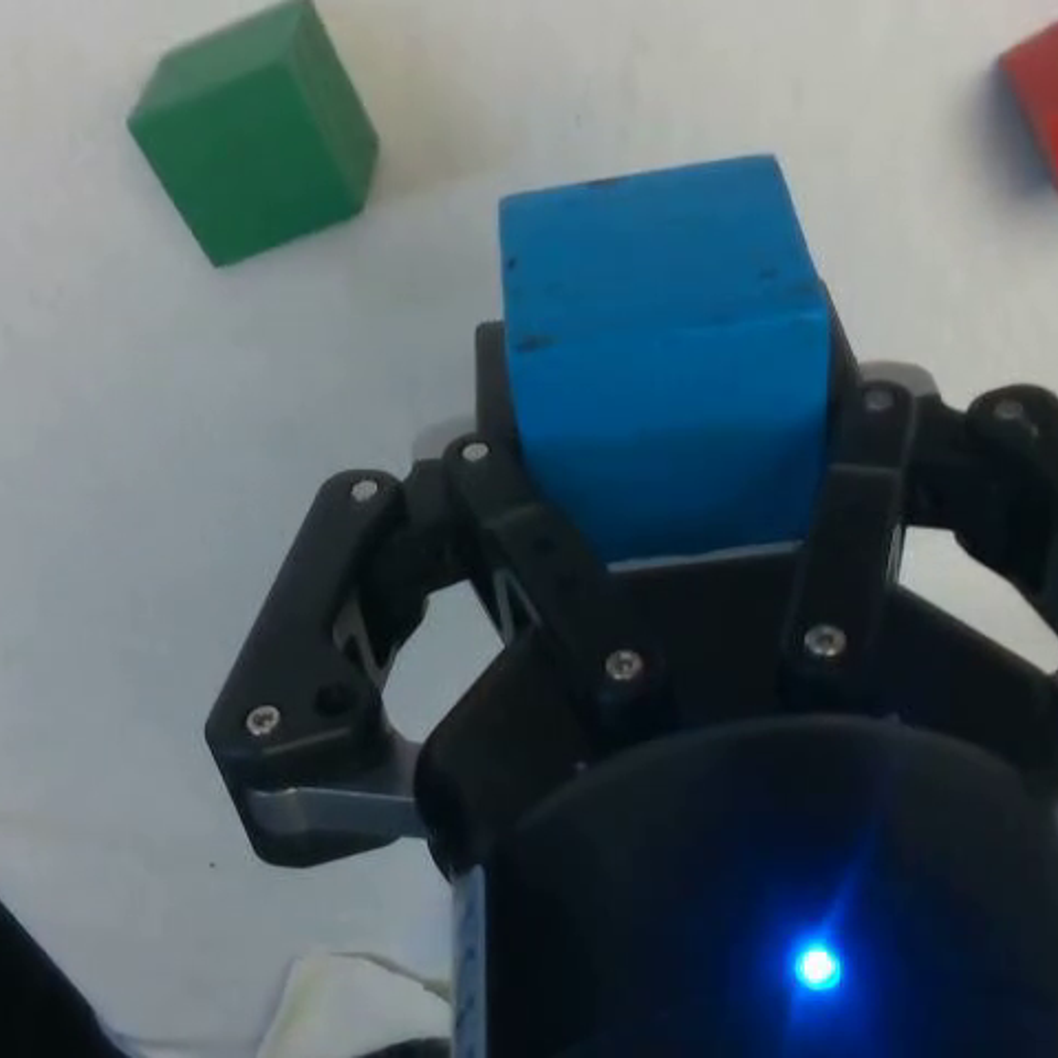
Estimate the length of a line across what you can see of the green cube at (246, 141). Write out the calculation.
Real size: about 6.6 cm
Endpoints: (162, 183), (352, 90)
Size in the image = sqrt((352 - 162)^2 + (183 - 90)^2) = 212 px
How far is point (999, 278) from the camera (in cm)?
45.0
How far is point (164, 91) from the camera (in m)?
0.376
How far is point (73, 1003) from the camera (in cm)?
80.5
